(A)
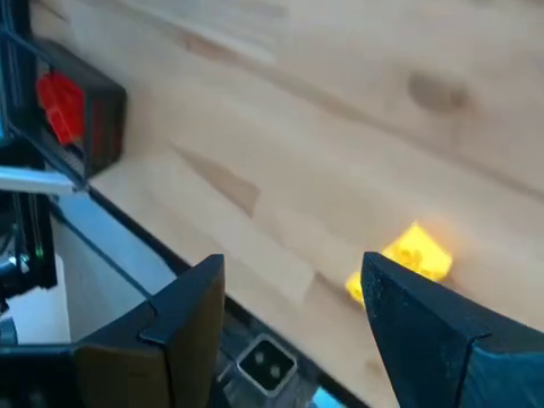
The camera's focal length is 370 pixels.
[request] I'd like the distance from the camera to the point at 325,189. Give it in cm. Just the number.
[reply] 27.3
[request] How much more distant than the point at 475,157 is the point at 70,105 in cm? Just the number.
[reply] 14.6
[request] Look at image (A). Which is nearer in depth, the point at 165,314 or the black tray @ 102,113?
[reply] point at 165,314
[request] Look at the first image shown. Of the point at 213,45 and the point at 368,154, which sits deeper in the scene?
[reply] point at 213,45
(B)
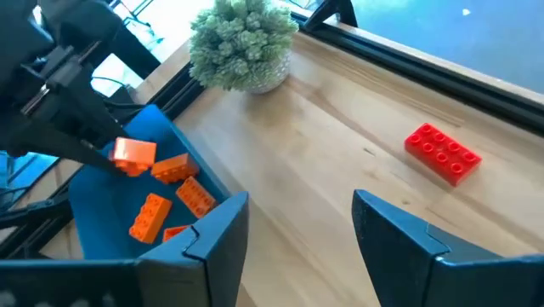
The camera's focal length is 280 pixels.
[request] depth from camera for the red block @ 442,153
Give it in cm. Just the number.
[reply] 27.8
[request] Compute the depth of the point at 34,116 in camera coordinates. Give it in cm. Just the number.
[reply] 20.4
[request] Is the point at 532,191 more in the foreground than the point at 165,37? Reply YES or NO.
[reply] YES
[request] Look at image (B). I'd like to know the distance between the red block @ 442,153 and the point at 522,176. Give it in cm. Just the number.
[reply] 7.2
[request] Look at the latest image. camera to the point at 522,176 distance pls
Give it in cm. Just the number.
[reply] 26.0
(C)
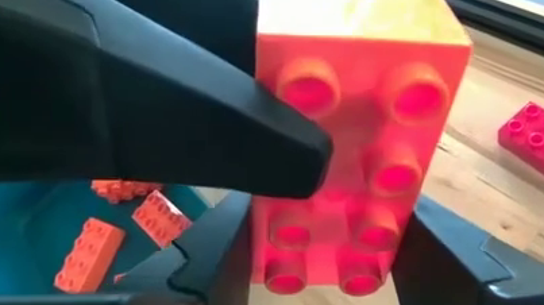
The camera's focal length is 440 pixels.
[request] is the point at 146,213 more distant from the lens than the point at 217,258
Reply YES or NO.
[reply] YES
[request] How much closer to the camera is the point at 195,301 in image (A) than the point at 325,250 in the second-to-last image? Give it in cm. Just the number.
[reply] 22.4
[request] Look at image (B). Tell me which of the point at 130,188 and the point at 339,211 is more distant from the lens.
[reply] point at 130,188
